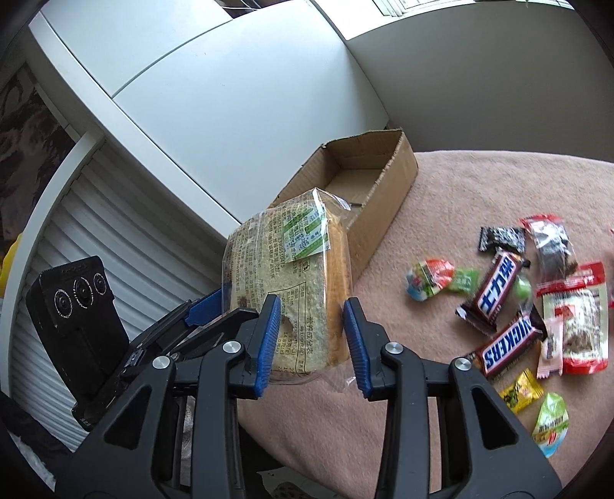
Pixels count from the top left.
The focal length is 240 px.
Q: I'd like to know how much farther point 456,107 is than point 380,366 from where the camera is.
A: 449 mm
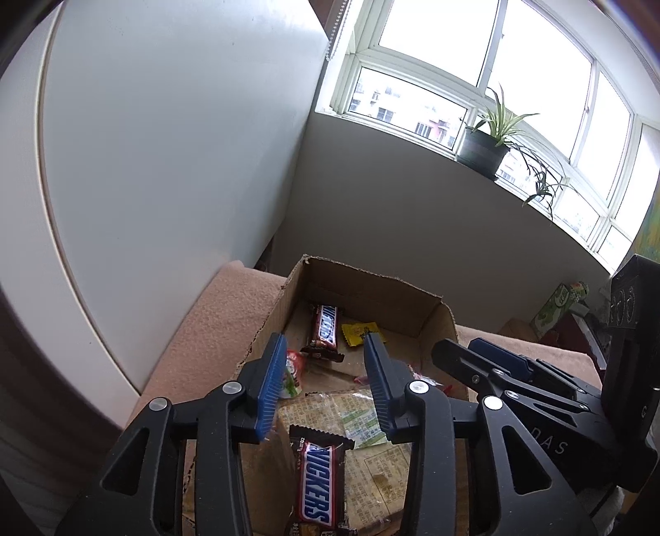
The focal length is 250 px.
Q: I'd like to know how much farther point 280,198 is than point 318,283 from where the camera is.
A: 296 mm
